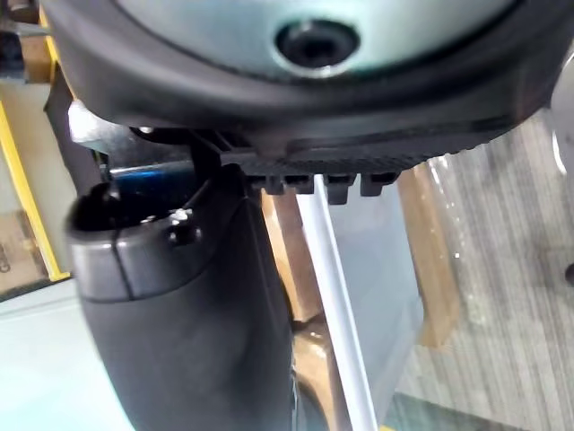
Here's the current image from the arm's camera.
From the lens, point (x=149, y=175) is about 6 cm away.
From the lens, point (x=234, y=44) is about 4 cm away.
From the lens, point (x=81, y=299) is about 5 cm away.
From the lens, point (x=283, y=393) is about 8 cm away.
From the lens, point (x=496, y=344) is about 78 cm away.
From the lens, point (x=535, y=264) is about 65 cm away.
